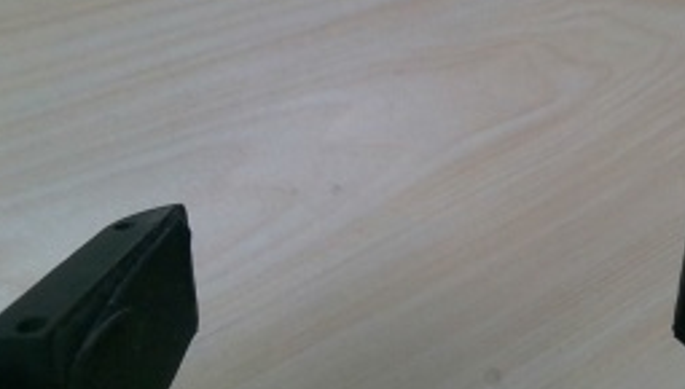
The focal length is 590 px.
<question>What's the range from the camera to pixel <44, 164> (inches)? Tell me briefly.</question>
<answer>It's 7.3 inches away.</answer>
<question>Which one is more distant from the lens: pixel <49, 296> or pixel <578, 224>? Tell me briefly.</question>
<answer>That's pixel <578, 224>.</answer>
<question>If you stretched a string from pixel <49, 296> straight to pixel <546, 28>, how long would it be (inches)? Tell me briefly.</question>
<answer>It comes to 8.7 inches.</answer>
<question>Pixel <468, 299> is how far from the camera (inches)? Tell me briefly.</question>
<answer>Estimated at 8.2 inches.</answer>
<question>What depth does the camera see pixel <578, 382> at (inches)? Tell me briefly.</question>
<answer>8.3 inches.</answer>
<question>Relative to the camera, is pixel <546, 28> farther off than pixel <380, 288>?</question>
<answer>yes</answer>
